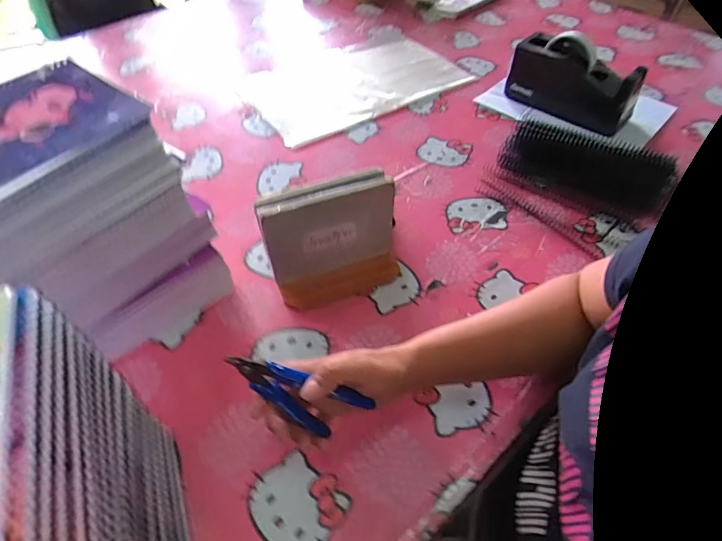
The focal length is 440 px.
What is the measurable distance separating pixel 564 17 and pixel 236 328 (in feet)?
3.369

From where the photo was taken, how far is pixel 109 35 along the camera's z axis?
1.049 metres

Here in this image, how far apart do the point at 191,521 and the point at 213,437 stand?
2.80 inches

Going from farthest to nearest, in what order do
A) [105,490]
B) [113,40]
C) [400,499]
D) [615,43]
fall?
[113,40] > [615,43] > [400,499] > [105,490]

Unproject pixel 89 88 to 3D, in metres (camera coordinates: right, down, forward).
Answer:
(-0.242, -0.163, 0.396)

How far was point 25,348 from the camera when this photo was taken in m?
0.234

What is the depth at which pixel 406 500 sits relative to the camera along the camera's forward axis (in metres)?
0.393

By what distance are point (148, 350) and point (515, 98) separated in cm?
70.9

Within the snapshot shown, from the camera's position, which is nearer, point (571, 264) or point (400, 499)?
point (400, 499)

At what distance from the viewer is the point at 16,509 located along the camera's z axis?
18.7 centimetres

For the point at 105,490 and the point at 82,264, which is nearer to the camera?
the point at 105,490

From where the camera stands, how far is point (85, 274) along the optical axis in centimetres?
39.1

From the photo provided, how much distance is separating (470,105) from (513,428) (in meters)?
0.571

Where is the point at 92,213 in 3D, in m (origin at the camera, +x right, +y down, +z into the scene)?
(-0.219, -0.047, 0.363)

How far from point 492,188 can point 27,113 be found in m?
0.538

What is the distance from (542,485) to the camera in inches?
14.53

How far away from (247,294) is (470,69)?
2.111 feet

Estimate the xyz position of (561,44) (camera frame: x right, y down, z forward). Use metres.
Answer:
(0.320, -0.362, 0.710)

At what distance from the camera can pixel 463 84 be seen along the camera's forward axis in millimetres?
836

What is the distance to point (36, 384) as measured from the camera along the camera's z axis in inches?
8.86

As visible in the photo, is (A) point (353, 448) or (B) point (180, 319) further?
(B) point (180, 319)

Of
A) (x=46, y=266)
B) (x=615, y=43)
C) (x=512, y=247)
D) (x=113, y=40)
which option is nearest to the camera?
(x=46, y=266)

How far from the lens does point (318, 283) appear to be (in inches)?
20.75
